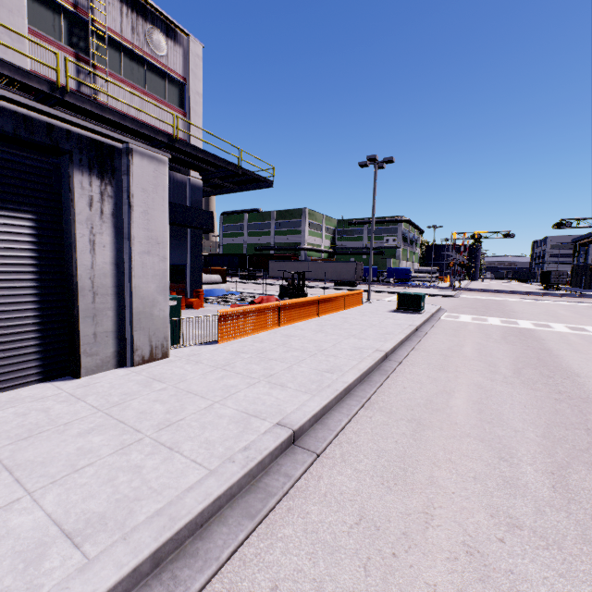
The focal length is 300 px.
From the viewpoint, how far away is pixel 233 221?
72500mm

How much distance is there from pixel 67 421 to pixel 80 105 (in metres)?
10.3

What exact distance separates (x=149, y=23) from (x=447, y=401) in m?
20.5

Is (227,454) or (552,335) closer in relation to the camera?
(227,454)

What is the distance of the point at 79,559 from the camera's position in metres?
2.35

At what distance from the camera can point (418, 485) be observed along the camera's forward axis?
3.65m

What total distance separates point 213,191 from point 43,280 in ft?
56.4

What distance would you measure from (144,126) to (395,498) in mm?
14027

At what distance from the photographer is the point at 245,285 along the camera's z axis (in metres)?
41.6

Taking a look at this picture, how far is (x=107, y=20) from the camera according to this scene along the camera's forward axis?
42.7 ft

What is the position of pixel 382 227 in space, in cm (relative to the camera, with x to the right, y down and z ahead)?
(2033, -1620, 6956)

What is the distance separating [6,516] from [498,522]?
15.9ft

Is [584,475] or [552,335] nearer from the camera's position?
[584,475]

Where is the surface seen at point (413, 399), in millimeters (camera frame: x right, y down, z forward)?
(2414, 2127, 6105)

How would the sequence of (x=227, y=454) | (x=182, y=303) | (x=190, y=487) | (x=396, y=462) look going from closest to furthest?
(x=190, y=487), (x=227, y=454), (x=396, y=462), (x=182, y=303)

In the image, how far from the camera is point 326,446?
4.34 meters

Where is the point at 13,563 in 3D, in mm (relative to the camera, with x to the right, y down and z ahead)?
(-2191, 2076, 2295)

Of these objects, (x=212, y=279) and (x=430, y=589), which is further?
(x=212, y=279)

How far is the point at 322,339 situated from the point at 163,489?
7.15 m

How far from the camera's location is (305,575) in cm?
253

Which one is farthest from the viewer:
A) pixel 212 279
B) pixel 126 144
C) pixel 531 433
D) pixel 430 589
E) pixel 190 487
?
pixel 212 279

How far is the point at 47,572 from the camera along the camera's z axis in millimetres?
2242

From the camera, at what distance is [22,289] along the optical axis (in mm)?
5355
